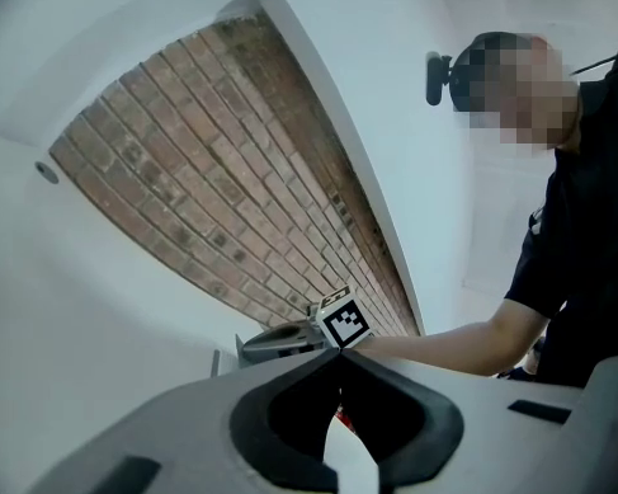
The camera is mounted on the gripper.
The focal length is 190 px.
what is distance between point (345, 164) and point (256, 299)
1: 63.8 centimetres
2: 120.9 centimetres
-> 1
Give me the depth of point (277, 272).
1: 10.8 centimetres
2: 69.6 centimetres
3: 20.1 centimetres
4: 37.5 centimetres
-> 2
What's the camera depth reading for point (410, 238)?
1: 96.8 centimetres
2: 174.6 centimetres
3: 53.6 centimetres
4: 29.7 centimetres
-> 1
